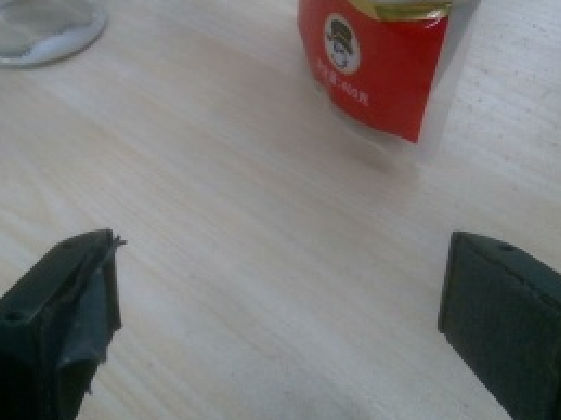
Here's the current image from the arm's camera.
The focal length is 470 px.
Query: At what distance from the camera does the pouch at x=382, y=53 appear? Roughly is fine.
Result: Approx. 167 mm
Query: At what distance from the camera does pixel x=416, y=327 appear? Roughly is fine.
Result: Approx. 153 mm
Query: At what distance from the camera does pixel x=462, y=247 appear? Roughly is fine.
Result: Approx. 96 mm
